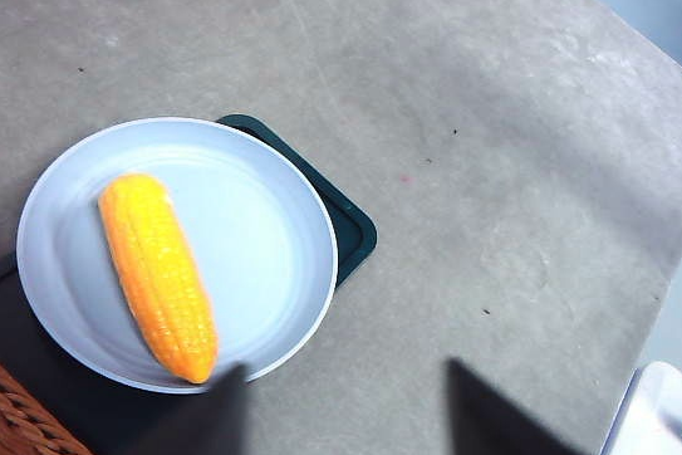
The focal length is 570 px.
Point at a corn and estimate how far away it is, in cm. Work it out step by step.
Position in the image: (156, 268)
Opposite edges: (122, 177), (198, 382)
Size in pixels = sqrt((198 - 122)**2 + (382 - 177)**2) = 219 px
Real size ~ 13.9 cm
Distance = focal length * real size / size in pixels = 570 * 13.9 / 219 = 36.2 cm
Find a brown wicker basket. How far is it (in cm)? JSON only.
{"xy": [5, 454], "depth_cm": 27.7}
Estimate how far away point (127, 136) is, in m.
0.402
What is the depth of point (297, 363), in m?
0.388
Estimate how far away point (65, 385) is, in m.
0.334
